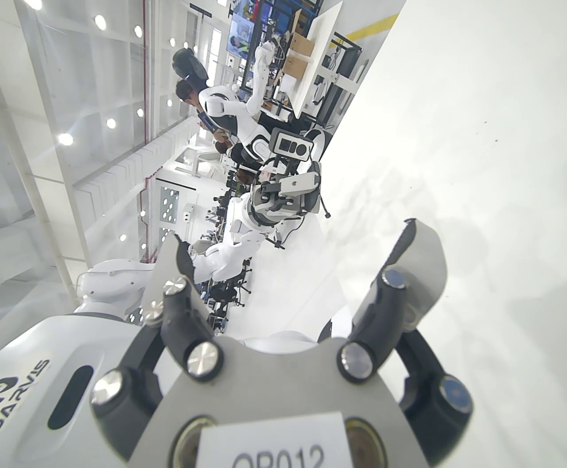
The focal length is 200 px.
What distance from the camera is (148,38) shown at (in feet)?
13.005

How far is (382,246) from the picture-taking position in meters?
0.304

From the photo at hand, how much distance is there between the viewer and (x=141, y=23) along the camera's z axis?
3830mm

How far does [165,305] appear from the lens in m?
0.077

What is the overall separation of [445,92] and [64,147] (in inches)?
198.14

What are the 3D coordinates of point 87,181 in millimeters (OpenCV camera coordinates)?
(-3814, -680, 3570)

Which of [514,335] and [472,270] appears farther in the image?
[472,270]

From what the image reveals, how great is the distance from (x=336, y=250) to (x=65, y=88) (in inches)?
191.66

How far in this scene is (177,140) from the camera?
5.071 metres

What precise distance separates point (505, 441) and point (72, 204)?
4.911 metres

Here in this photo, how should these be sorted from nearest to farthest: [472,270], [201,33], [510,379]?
[510,379]
[472,270]
[201,33]

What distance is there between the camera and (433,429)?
0.060 m

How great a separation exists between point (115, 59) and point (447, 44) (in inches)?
217.11

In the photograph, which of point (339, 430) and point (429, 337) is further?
point (429, 337)

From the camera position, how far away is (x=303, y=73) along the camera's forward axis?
1369mm

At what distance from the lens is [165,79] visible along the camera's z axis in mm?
4679

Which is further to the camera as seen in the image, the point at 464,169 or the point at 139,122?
the point at 139,122

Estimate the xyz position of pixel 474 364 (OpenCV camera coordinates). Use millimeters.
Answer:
(152, 125, 169)

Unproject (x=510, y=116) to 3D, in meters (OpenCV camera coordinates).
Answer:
(0.203, -0.098, 0.188)

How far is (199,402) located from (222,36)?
6.238 m

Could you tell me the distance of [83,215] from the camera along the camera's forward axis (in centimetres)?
351.8

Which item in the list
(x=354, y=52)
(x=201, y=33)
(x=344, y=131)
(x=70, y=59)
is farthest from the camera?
(x=201, y=33)

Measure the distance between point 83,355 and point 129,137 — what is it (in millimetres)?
5609
